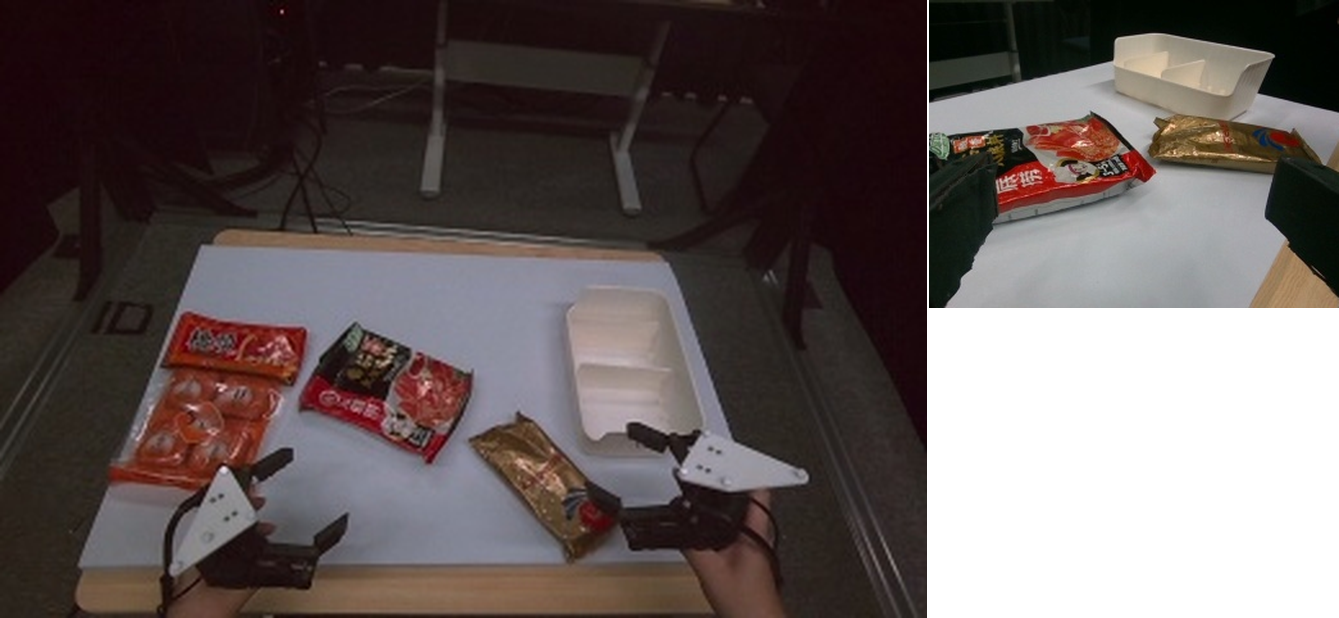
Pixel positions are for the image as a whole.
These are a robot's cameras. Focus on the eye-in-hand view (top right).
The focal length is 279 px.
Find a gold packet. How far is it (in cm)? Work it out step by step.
Location: (1231, 141)
Endpoints: (1153, 135), (1316, 154)
Span in pixels = √((1316 − 1153)² + (154 − 135)²) = 164 px
True span ≈ 18.7 cm
Depth = focal length × true span ÷ span in pixels = 279 × 18.7 ÷ 164 = 31.8 cm
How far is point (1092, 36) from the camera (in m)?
1.545
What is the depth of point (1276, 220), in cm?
8.5
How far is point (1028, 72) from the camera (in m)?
2.491
